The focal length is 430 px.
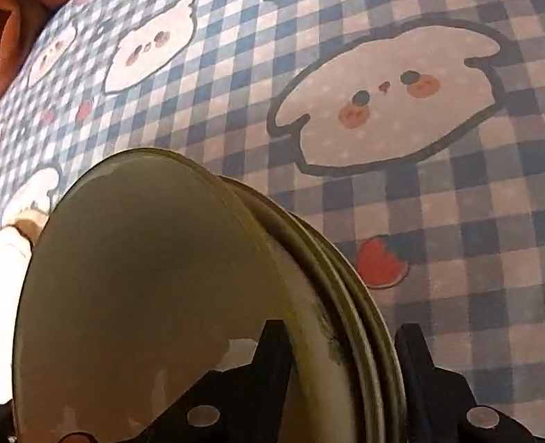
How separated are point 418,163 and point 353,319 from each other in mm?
110

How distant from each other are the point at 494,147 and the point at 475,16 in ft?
0.251

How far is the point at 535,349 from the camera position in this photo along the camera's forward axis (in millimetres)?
127

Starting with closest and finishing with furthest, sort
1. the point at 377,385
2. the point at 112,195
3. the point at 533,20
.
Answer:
the point at 377,385, the point at 112,195, the point at 533,20

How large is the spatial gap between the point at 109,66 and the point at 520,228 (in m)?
0.344

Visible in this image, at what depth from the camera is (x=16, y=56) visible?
490 millimetres

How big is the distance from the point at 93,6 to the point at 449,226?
463 millimetres

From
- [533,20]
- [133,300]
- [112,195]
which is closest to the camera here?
[112,195]

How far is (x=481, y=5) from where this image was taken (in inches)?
7.02

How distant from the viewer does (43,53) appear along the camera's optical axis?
472 millimetres

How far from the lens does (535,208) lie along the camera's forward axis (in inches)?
5.56

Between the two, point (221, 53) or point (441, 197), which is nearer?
point (441, 197)

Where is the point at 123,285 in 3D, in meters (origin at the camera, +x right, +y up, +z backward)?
(-0.049, -0.020, -0.132)

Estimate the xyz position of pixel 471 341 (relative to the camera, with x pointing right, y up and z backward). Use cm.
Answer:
(7.2, -4.5, -14.1)

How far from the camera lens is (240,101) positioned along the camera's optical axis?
239 mm

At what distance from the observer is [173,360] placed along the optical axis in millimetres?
136

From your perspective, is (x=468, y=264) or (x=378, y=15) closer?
(x=468, y=264)

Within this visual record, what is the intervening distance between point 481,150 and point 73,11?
1.731 feet

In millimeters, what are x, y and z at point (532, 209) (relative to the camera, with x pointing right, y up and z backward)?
(99, 5, -142)

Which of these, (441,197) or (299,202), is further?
(299,202)

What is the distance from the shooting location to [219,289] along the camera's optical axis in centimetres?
12.6

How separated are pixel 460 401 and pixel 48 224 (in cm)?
12.2

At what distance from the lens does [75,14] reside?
18.08 inches
